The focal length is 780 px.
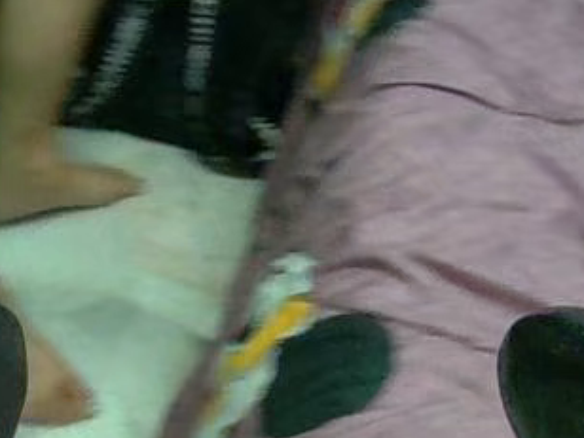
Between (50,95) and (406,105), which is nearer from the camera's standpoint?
(406,105)

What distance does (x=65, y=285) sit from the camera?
0.974m

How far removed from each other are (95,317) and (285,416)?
53.9 centimetres

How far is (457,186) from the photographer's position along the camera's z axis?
23.85 inches

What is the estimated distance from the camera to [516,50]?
31.27 inches

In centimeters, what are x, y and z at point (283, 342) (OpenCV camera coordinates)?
(-0.6, 8.4, 52.1)

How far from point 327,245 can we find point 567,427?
1.582 ft

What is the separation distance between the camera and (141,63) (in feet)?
3.689

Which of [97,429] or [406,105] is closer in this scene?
[406,105]

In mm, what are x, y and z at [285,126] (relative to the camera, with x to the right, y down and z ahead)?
(-12, -133, 1156)

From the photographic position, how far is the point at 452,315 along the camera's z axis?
500 mm

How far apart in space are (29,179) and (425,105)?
1.746 feet

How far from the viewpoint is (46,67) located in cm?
90.5

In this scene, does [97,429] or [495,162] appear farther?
[97,429]

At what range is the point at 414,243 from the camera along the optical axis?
1.773ft

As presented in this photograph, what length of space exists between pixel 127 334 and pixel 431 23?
0.497m

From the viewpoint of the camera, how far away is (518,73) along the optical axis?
76.2 centimetres

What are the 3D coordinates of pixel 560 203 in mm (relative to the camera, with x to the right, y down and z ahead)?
(201, -10, 609)

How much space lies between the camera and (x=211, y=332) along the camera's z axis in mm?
972

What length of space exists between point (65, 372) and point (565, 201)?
1.797ft

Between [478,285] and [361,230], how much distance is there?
0.091 meters
